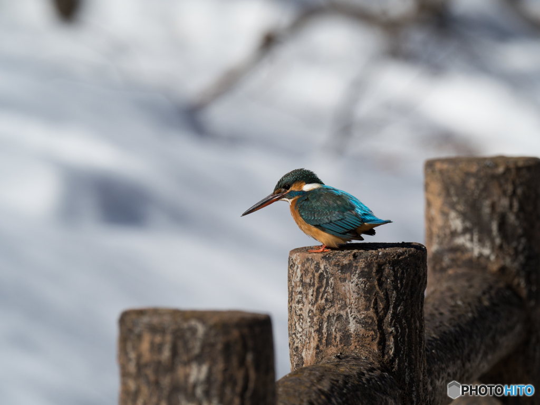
Does the point at 154,322 lie beyond 40 centimeters of the camera? Reply YES or NO.
YES.

Does the bird at 322,209 lie beyond 49 centimeters of the camera? Reply YES or NO.
YES.

Does the point at 521,335 lie beyond 60 centimeters of the camera? Reply YES or NO.
YES.

Does the point at 447,179 lie beyond 200 centimeters of the camera? Reply YES or NO.
NO.

Does the point at 461,340 lie beyond 200 centimeters of the camera? Reply YES or NO.
NO.

